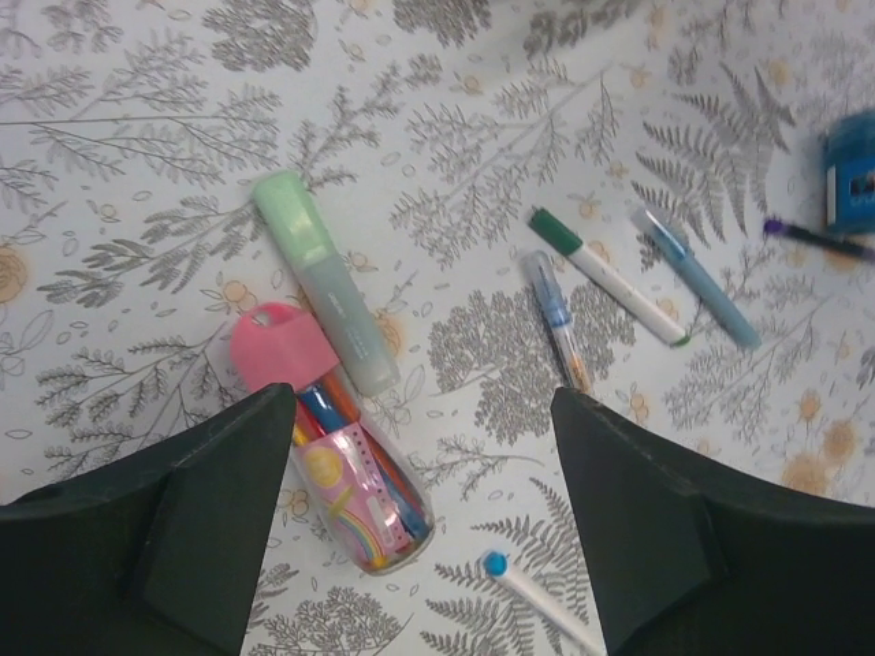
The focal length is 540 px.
How far is the pale green highlighter at <326, 280> beyond where the jaws currently end, along the gripper axis in inches? Leave out the unit.
4.1
How far forward along the approach axis does the pink cap at <283, 347> sit relative to the gripper's fingertips in inches? Leave out the unit.
2.4
Which way to the pale green highlighter at <326, 280> from the tool tip, left or right?
left
